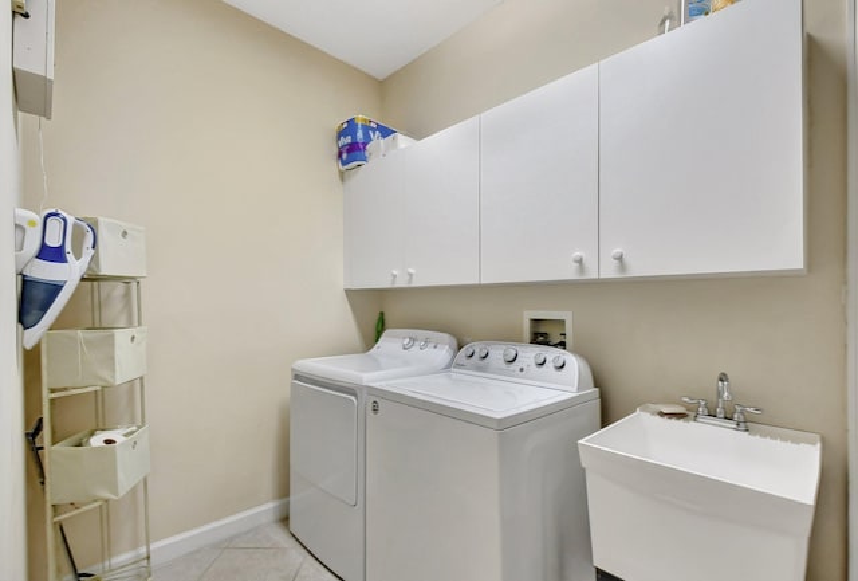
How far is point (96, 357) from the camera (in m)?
1.424
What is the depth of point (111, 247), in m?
1.498
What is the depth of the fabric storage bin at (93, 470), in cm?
142.2
